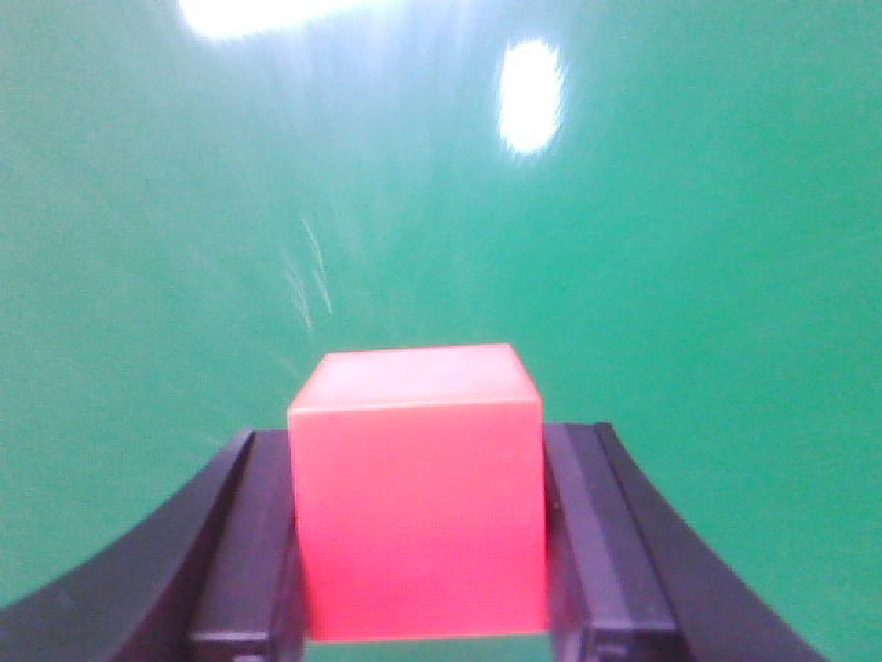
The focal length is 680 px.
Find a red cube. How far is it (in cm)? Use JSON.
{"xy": [418, 442], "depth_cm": 9.5}
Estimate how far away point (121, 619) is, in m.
0.07
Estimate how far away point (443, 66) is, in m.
0.31
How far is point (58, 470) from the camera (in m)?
0.29
